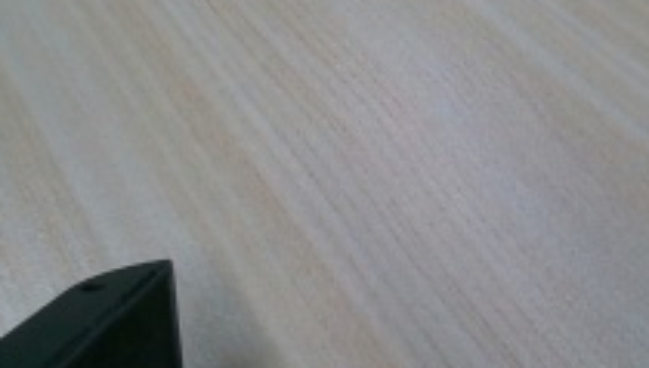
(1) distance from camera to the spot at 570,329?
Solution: 0.097 meters
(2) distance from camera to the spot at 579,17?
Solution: 0.129 meters
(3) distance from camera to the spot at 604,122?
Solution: 0.116 meters
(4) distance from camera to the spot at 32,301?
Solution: 0.113 meters
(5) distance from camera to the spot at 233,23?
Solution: 0.140 meters
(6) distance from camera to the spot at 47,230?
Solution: 0.120 meters
